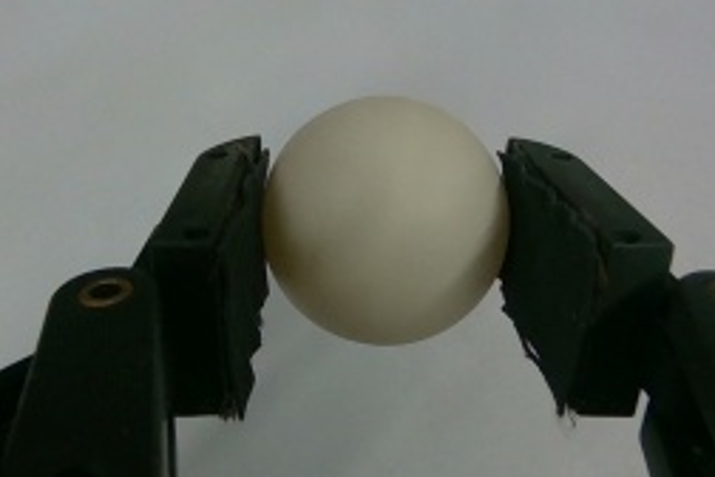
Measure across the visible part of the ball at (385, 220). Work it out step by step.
Actual size ≈ 3.7 cm
Opposite edges: (262, 220), (506, 220)
Apparent size = 506 - 262 = 244 px
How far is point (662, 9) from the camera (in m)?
0.254
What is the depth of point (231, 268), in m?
0.078
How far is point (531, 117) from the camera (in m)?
0.233
